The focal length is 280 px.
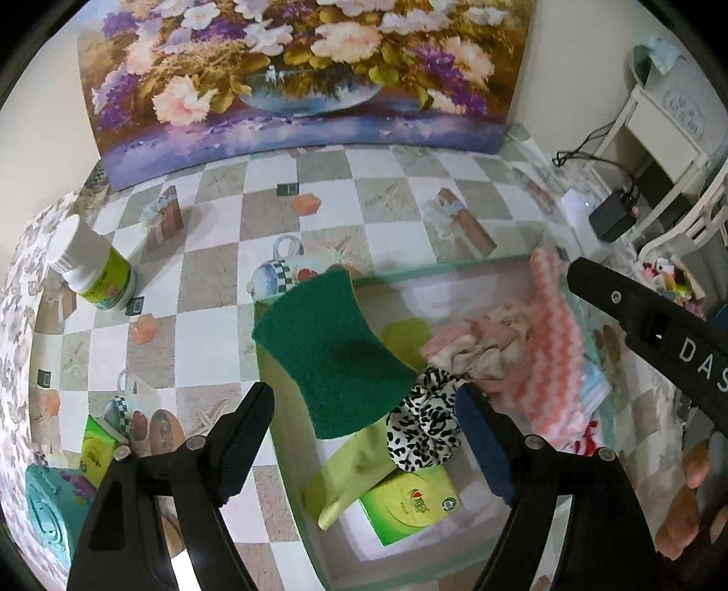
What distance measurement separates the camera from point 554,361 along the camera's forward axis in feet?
0.61

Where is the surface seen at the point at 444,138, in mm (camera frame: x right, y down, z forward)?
(118, -252, 335)

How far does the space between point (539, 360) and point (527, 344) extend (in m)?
0.02

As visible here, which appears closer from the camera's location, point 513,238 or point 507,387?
point 507,387

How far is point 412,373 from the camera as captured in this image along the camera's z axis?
170 millimetres

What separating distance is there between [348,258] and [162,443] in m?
0.24

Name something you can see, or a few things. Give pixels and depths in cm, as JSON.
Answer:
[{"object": "green sponge", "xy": [335, 359], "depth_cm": 17.1}, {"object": "yellow cloth", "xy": [360, 459], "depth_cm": 17.2}]

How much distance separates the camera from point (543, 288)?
0.21 metres

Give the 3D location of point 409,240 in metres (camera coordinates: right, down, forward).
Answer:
(0.046, -0.071, 0.268)

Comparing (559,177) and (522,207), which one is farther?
(559,177)

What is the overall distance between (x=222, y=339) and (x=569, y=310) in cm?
29.6

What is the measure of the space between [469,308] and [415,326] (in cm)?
5.7

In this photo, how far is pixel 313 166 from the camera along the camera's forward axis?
0.981 ft

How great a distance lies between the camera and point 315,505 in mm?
168

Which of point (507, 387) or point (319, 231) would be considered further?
point (319, 231)

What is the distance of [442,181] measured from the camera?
1.013ft

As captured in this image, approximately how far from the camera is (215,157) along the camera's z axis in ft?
0.96

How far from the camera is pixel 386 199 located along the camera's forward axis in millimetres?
285
